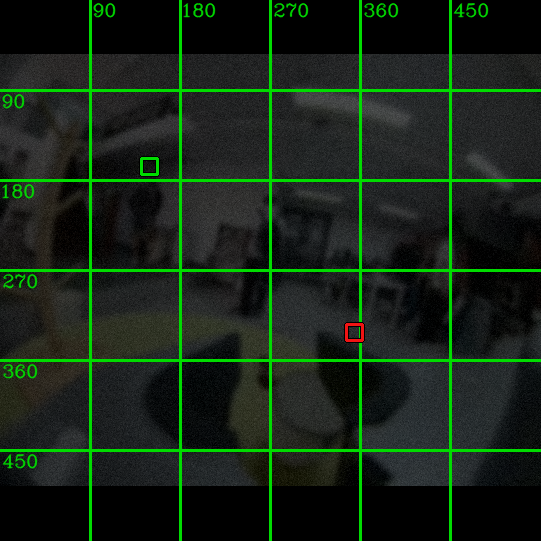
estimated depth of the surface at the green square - 11.8 feet
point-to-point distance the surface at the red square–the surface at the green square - 21.6 feet
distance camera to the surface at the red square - 7.3 feet
